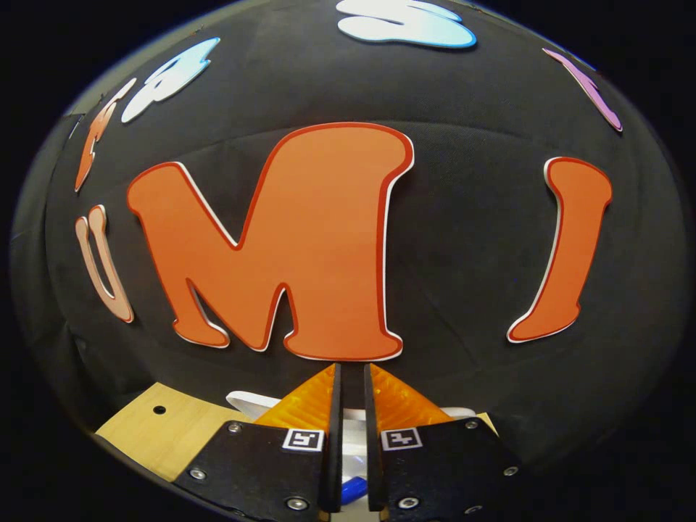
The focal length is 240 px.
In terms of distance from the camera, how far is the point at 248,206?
205mm

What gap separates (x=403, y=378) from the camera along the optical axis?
278 mm

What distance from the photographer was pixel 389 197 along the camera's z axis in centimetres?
19.3

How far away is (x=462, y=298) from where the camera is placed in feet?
0.749

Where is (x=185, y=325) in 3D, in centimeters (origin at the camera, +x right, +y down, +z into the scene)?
(-24.1, 10.7, 27.0)

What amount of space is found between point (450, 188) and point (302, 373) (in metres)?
0.312

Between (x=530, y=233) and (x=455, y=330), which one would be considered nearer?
(x=530, y=233)

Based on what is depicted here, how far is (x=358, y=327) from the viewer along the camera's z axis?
0.242 metres

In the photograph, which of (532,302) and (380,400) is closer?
(380,400)

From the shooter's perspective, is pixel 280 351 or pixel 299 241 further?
pixel 280 351

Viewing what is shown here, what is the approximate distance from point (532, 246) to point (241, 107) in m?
0.359

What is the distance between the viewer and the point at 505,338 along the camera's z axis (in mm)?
250

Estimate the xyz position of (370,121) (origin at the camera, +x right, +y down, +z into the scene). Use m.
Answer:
(0.019, -0.141, 0.172)

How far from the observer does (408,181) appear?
0.190 meters

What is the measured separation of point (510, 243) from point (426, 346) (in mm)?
166

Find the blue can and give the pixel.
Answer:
(354, 487)

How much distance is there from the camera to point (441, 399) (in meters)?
0.299

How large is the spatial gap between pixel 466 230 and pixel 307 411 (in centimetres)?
21.0
